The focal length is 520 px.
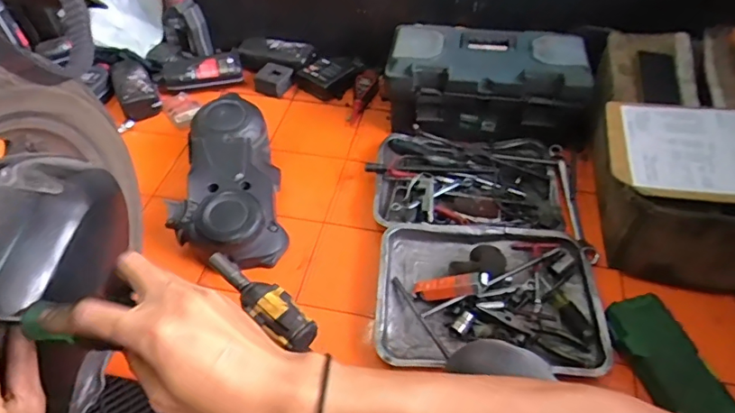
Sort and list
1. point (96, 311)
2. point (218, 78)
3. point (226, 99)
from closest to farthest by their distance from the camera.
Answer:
1. point (96, 311)
2. point (226, 99)
3. point (218, 78)

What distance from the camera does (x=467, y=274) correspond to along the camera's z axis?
2.969ft

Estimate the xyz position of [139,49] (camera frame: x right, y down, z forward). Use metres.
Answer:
(-0.603, -0.416, 1.361)

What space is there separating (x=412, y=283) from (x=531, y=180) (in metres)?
0.356

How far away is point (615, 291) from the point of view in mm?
977

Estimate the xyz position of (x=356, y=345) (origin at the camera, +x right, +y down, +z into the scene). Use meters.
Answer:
(-0.020, 0.252, 0.933)

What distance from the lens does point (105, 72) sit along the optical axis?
130.7 cm

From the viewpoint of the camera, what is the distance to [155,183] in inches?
51.37

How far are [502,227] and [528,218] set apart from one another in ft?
0.197

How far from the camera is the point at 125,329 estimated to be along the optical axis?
11.68 inches

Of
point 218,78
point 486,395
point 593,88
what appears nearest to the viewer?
point 486,395

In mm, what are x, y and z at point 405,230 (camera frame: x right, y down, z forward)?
(74, 46, 1000)

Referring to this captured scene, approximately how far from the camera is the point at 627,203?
0.858m

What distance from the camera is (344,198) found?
110.5cm

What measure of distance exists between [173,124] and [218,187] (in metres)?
0.376

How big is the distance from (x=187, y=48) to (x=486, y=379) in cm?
130.9

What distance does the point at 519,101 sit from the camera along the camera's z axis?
1068mm

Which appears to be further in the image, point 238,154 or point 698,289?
point 238,154

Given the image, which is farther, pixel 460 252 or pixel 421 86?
pixel 421 86

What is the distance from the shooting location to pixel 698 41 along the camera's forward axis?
3.449ft

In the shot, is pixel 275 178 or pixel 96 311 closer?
pixel 96 311

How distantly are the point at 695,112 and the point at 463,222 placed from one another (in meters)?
0.457

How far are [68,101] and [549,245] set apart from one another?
0.822 meters
